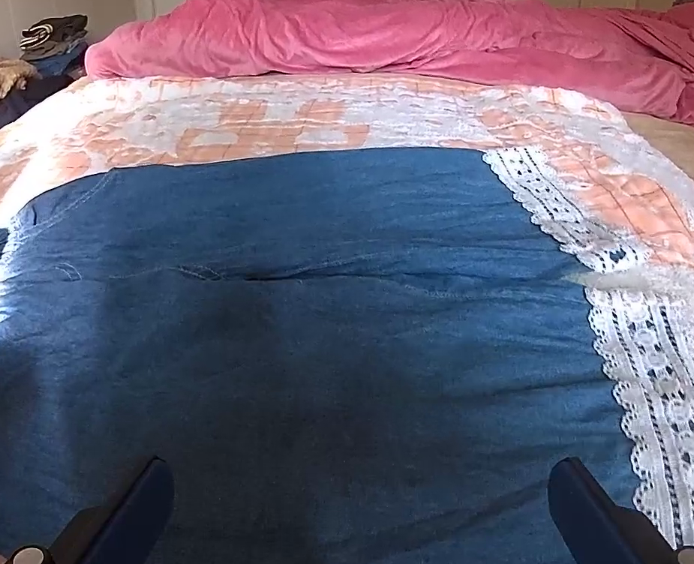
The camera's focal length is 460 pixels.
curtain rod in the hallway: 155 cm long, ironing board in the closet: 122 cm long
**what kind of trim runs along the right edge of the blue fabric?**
white lace with a scalloped edge

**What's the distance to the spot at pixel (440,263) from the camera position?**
274 mm

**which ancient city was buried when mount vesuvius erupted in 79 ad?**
pompeii

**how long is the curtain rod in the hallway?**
the curtain rod in the hallway is 155 cm long.

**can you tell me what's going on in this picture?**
a blue denim-like garment with white trim is spread out on a bed, with the two dark tips of a gripper at the bottom of the view.

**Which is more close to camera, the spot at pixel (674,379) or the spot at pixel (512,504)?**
the spot at pixel (512,504)

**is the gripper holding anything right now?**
no, nothing between its fingers

